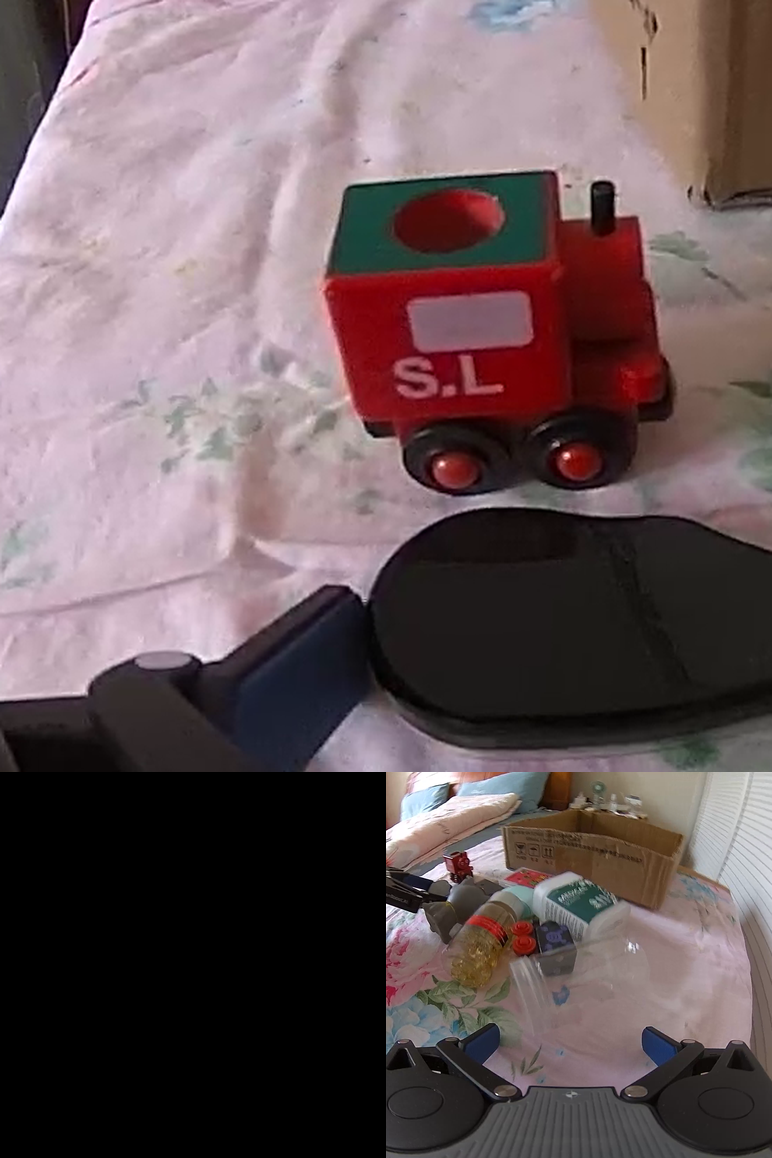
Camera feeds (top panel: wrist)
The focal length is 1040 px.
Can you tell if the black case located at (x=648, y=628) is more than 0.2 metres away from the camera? Nope.
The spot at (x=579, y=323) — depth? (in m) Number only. 0.158
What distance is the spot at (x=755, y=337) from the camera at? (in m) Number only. 0.194
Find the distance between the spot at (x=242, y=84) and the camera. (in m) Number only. 0.307
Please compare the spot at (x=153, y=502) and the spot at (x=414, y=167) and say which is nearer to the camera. spot at (x=153, y=502)
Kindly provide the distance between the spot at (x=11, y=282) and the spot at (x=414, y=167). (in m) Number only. 0.107
